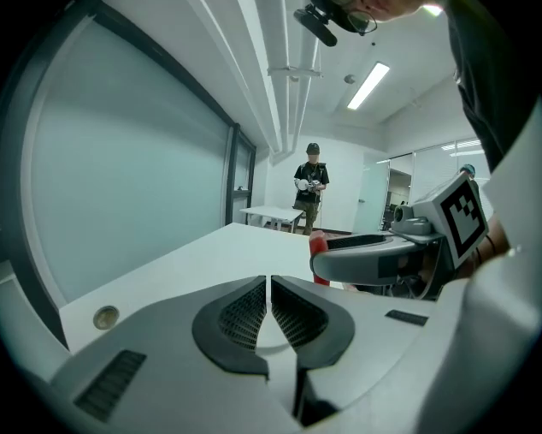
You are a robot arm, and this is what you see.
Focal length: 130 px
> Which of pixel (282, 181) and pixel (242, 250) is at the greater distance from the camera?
pixel (282, 181)
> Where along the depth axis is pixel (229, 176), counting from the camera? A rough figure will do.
roughly 5 feet
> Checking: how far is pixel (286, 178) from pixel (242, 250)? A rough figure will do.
roughly 10 feet
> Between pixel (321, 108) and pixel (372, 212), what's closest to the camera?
pixel (321, 108)
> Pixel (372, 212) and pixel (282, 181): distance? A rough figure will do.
roughly 9 feet
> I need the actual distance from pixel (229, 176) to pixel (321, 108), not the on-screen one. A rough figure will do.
roughly 10 feet
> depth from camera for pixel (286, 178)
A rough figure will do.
roughly 11 feet
